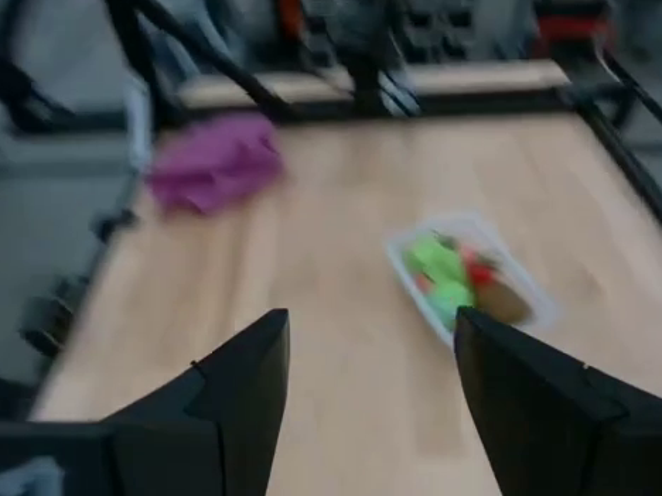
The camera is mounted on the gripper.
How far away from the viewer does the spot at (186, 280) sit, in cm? 54.9
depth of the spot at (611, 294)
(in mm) 510
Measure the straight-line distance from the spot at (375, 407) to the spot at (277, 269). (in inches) 8.0
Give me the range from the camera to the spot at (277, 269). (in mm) 555
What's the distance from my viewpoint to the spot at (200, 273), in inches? 21.8
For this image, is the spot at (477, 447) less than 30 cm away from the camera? no
